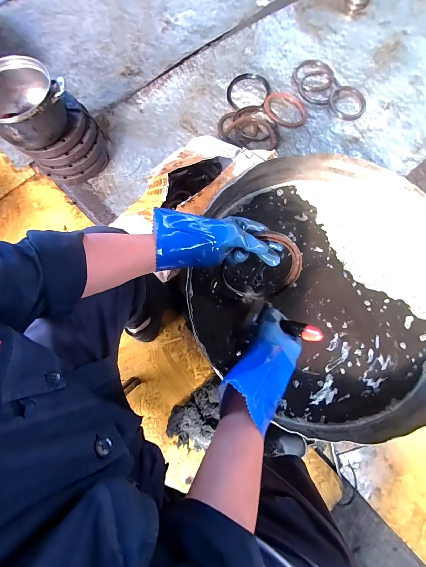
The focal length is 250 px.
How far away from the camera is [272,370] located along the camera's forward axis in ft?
1.15

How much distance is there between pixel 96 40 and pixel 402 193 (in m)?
1.33

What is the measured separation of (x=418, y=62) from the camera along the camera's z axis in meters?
0.97

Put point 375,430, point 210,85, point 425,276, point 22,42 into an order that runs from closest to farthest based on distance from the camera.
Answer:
1. point 375,430
2. point 425,276
3. point 210,85
4. point 22,42

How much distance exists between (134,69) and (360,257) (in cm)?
110.5

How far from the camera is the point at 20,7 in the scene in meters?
1.10

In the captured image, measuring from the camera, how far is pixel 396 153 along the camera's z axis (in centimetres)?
89.7

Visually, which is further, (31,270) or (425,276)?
(425,276)

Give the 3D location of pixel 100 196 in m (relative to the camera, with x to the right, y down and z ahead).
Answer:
(-0.390, -0.302, 0.861)

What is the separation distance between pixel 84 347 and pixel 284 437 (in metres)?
0.62

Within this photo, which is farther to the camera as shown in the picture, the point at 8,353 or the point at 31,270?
the point at 31,270

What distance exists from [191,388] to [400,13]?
163.4 cm

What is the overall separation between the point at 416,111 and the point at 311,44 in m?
0.49

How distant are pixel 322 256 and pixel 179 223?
14.20 inches

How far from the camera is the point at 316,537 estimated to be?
1.154 ft

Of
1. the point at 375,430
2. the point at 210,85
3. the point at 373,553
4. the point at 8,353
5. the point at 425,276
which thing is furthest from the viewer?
the point at 210,85

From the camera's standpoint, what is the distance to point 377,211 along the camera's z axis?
0.55 metres

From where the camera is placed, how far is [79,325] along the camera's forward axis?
1.286 ft

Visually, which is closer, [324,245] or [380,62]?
[324,245]

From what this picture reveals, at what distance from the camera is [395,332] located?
1.737ft

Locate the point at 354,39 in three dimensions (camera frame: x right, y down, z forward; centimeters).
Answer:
(56.8, -98.4, 100.0)

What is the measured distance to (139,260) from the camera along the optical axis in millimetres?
368

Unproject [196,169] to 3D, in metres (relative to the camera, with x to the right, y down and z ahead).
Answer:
(-0.054, -0.376, 0.822)
